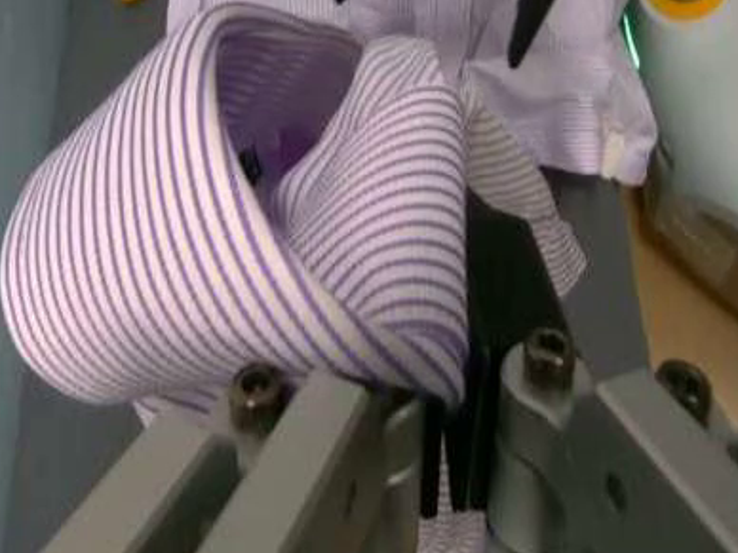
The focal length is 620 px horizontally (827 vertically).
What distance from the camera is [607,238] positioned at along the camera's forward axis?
402mm

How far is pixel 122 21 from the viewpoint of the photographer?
638 millimetres

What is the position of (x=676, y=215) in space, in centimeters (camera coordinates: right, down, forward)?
(35.5, -5.3, 70.6)

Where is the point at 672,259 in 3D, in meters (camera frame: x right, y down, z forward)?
(0.394, -0.017, 0.797)

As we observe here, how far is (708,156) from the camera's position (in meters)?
0.622

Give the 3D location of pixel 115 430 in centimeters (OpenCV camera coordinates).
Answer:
(-22.5, 10.2, 55.2)

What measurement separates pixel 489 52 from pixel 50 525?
49.4cm

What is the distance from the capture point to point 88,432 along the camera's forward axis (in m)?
0.571

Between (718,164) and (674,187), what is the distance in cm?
6.5

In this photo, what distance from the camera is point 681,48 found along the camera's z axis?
24.91 inches

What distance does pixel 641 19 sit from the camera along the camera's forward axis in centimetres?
66.6

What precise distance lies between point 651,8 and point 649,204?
19.0cm

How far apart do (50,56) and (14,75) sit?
5.7 centimetres

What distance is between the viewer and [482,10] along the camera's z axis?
45.4 cm

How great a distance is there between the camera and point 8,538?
59.5 centimetres

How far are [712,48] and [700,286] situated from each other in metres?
0.254

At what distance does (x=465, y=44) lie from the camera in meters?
0.440
